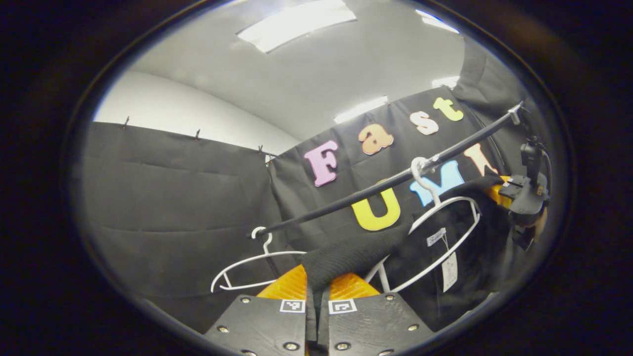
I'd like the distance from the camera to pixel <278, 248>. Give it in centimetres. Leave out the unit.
103.3
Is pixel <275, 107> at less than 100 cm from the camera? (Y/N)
N
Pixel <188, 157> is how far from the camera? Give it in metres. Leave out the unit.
0.803
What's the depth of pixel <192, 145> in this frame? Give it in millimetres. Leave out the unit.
884
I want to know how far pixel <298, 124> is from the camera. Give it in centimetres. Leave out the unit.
264.8
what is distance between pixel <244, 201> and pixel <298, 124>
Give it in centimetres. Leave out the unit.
209.4
